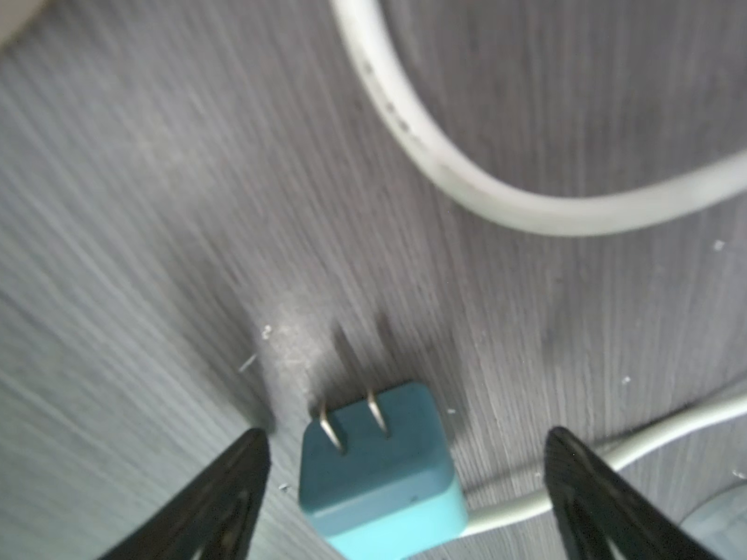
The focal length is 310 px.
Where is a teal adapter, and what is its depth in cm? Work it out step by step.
Location: (381, 496)
Edge pixels: (299, 501), (450, 456)
Size in pixels = √((450 − 299)² + (501 − 456)²) = 158 px
True size ≈ 4.0 cm
Depth = focal length × true size ÷ size in pixels = 310 × 4.0 ÷ 158 = 7.8 cm
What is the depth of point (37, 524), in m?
0.094
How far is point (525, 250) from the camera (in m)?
0.083
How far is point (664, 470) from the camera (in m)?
0.161
